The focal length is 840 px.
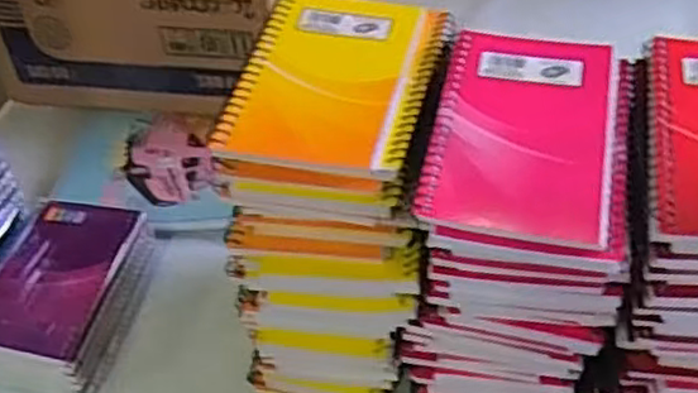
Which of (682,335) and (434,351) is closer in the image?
(682,335)

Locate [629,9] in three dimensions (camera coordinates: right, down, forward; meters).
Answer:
(0.285, -0.191, 0.851)

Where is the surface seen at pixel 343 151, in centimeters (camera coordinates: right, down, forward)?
(-0.3, -2.1, 39.5)

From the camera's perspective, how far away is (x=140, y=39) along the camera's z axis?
27.92 inches

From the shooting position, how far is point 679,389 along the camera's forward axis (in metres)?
0.44

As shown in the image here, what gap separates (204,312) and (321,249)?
21.5cm

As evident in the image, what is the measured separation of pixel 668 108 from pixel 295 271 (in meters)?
0.20

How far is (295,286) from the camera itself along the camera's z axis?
1.493 ft

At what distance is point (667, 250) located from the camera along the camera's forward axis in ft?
1.17

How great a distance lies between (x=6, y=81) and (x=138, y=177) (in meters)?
0.17

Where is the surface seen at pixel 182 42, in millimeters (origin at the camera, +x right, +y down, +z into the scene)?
(-140, -130, 708)

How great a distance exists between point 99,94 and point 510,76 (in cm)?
47.1

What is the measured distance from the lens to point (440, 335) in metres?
0.48

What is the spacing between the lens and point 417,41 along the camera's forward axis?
1.488ft

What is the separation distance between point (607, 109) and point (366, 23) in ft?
0.46

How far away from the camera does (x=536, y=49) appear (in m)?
0.43

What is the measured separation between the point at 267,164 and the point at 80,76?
42.0 cm

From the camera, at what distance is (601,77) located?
41.4 centimetres

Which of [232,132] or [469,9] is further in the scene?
[469,9]

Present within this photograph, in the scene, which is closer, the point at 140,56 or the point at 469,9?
the point at 140,56

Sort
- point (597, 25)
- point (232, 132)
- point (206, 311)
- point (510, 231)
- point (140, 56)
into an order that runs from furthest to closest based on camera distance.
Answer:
point (597, 25), point (140, 56), point (206, 311), point (232, 132), point (510, 231)

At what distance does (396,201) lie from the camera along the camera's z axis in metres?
0.40

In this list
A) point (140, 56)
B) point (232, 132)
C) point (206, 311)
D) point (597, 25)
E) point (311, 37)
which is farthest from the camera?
point (597, 25)
